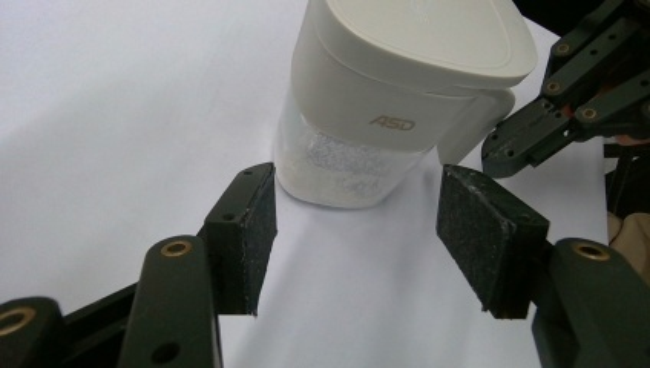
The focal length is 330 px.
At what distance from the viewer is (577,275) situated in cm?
6.1

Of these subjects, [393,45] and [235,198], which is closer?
[235,198]

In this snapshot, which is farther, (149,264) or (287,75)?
(287,75)

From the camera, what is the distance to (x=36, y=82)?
18.8 centimetres

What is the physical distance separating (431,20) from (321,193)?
0.102 metres

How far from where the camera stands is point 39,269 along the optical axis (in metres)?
0.147

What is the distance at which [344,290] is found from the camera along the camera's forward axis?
0.180 metres

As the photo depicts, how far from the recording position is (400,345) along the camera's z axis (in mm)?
175

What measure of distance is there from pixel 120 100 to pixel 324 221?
142 millimetres

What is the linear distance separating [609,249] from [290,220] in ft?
0.480

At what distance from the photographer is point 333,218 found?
19.9 centimetres

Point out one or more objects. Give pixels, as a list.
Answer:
- white container (399, 98)

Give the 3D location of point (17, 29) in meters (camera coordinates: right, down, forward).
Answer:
(-0.186, -0.093, 0.201)

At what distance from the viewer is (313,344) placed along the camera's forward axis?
0.536 feet

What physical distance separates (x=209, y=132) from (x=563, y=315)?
0.191 m

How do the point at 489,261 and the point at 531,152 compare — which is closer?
the point at 489,261

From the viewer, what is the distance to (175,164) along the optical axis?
7.40 inches

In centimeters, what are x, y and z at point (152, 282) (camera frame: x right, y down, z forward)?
(-3.1, 1.8, 6.0)
